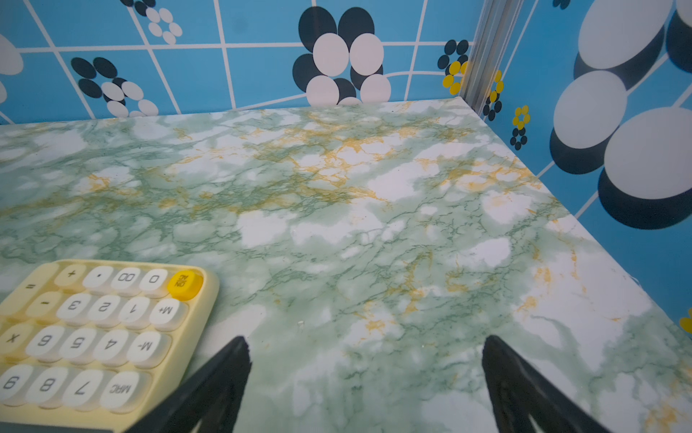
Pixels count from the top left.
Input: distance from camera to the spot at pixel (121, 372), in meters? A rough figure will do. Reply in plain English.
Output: Along the camera's viewing axis, the spot at pixel (121, 372) is 0.13 m out.
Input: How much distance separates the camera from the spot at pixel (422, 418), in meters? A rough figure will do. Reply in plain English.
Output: From the viewpoint of this photo, the spot at pixel (422, 418) is 0.14 m away.
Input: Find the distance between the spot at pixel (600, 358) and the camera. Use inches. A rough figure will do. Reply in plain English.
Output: The estimated depth of the spot at pixel (600, 358) from the camera is 6 in.
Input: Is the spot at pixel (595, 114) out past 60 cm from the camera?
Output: No
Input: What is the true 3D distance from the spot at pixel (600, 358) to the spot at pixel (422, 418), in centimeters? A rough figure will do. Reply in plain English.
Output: In the real scene, the spot at pixel (600, 358) and the spot at pixel (422, 418) are separated by 13 cm, point to point.
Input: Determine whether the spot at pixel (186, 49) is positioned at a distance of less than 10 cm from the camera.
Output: No
